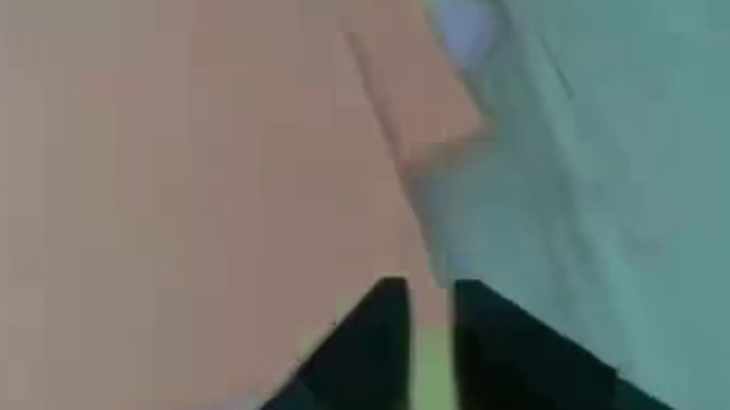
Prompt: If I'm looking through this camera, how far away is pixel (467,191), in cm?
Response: 20

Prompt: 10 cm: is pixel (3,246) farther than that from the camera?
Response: yes

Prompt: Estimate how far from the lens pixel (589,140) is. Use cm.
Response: 20

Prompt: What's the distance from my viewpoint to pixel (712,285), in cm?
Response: 18

